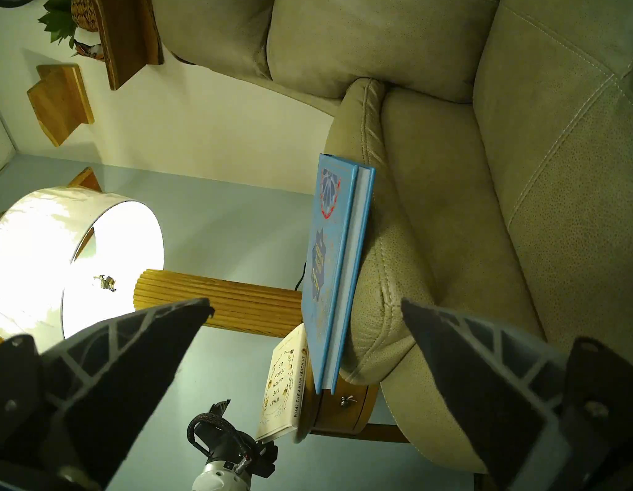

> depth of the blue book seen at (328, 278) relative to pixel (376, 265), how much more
~0.040 metres
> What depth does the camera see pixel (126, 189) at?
~1.414 metres
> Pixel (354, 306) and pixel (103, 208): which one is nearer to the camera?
pixel (354, 306)
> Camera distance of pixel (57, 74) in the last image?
~1.008 metres
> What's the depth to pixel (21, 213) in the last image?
~0.550 metres
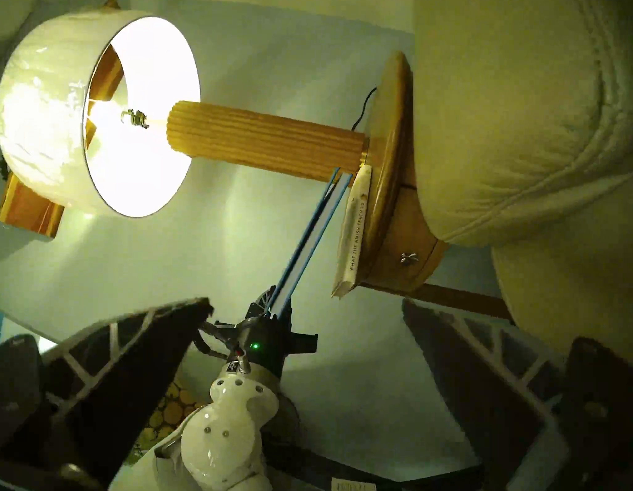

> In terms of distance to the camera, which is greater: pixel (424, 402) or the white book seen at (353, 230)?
pixel (424, 402)
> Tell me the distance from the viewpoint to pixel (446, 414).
~0.910 metres
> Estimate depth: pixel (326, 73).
~1.075 metres
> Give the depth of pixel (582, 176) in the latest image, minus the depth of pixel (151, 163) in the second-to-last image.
-1.360 metres
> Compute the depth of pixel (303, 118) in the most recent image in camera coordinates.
~1.035 metres
